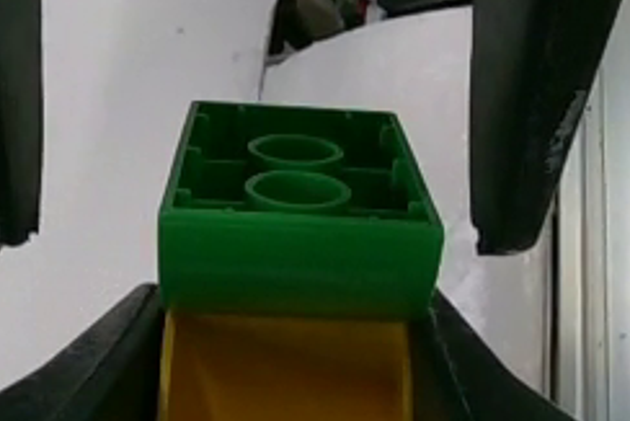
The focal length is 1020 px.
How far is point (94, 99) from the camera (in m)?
0.565
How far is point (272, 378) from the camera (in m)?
0.125
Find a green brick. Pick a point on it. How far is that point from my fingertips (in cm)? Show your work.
Where the fingertips would meet: at (287, 306), depth: about 14.9 cm
Green brick: at (295, 210), depth: about 11.7 cm
Ahead = object depth - fingertip depth = 11.7 - 14.9 = -3.2 cm
Right of the fingertips: about 0.2 cm
Down from the fingertips: about -1.5 cm
Straight-line distance = sqrt(ahead^2 + right^2 + down^2) = sqrt((-3.2)^2 + 0.2^2 + (-1.5)^2) = 3.5 cm
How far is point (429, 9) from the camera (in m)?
0.483
